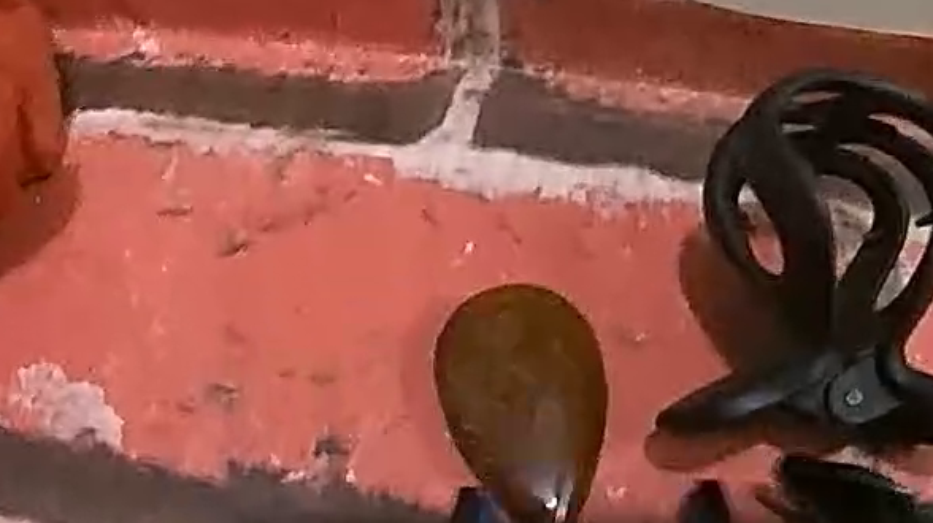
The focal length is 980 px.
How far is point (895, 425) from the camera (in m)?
0.12
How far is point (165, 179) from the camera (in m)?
0.17
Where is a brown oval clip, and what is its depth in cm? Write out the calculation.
Pixel: (524, 403)
Opposite edges: (440, 412), (608, 412)
Size in the image = 608 − 440 = 168 px
Actual size ≈ 2.4 cm
Depth = focal length × actual size ÷ size in the image = 980 × 2.4 ÷ 168 = 14.0 cm
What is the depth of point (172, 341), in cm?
15.2
